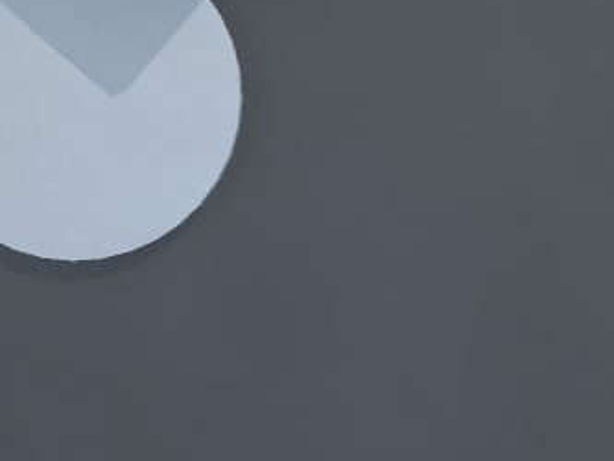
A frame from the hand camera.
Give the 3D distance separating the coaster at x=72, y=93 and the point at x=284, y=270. 3.4 in
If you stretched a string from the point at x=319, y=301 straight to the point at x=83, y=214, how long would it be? 3.1 in
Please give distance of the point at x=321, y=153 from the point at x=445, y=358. 3.1 in
